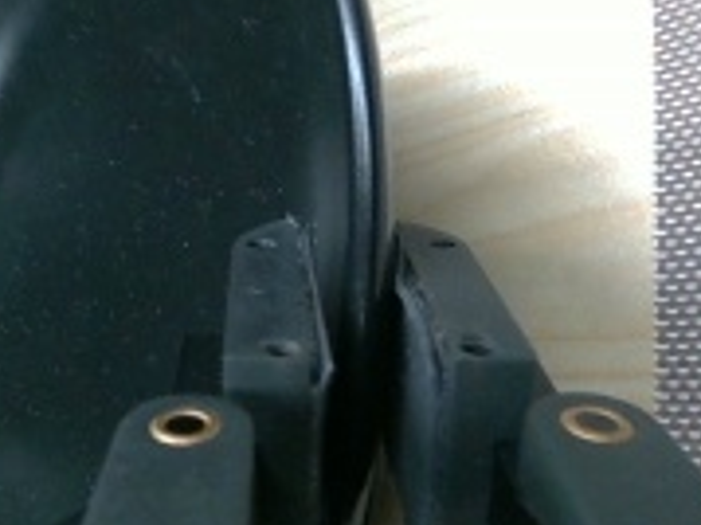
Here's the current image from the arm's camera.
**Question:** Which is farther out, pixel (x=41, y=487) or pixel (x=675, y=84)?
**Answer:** pixel (x=41, y=487)

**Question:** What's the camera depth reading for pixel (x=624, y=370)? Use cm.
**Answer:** 14.0

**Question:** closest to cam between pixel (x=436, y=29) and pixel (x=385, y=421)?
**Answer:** pixel (x=385, y=421)

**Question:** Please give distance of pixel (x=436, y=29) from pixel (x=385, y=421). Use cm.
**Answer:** 11.9

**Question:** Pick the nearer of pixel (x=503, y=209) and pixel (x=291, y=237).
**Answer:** pixel (x=291, y=237)

